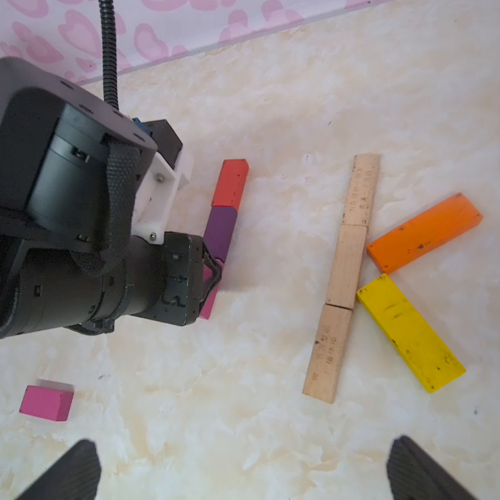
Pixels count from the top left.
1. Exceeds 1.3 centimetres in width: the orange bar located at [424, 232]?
yes
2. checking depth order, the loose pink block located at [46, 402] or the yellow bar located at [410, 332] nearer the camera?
yellow bar
